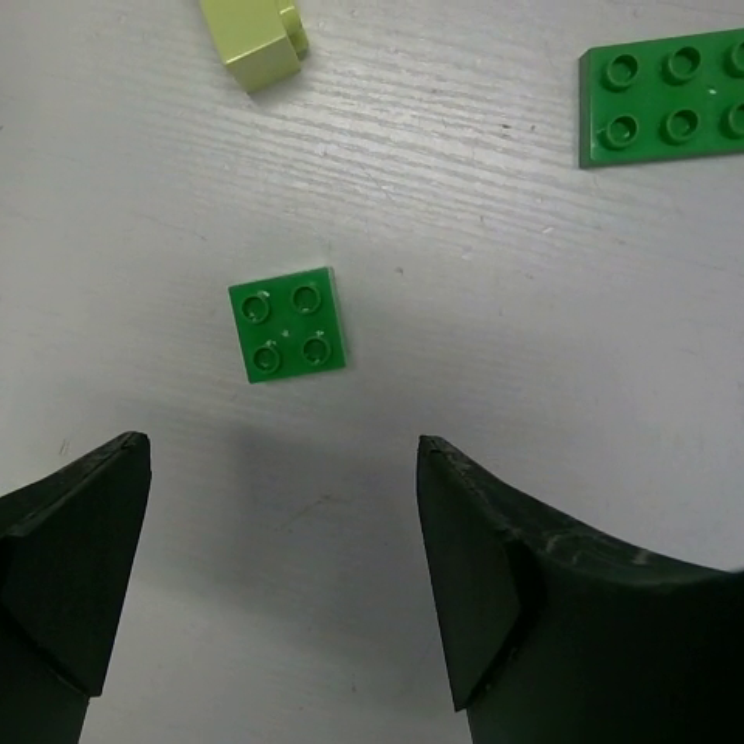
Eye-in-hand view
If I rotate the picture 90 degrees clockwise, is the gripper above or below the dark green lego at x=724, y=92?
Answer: Above
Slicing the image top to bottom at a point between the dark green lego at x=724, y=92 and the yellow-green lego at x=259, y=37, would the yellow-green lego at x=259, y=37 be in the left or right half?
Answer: Left
